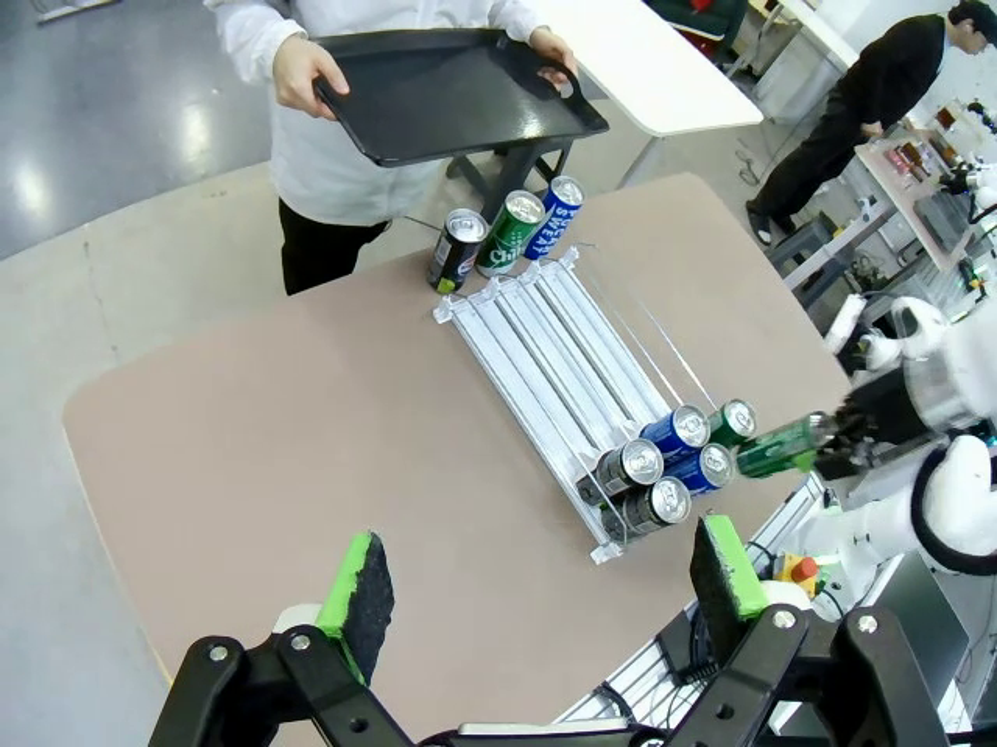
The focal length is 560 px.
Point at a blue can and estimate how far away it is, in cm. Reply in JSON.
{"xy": [679, 434], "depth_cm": 59.7}
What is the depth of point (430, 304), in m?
0.725
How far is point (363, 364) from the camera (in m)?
0.660
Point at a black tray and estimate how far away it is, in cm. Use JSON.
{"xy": [433, 94], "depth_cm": 61.9}
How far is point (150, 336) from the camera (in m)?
1.415
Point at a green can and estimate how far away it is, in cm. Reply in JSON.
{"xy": [787, 447], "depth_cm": 56.1}
